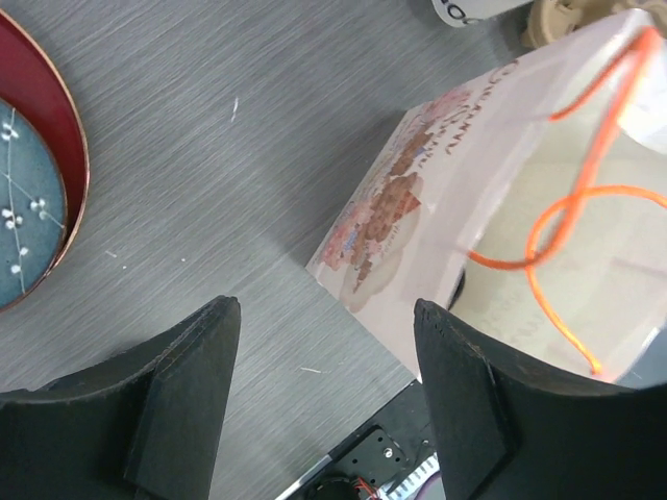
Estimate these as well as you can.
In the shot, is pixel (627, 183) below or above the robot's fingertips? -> Above
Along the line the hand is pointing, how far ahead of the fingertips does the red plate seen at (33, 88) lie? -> 25.7 centimeters
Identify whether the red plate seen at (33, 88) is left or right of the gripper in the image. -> Left
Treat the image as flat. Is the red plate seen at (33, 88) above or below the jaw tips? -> Above
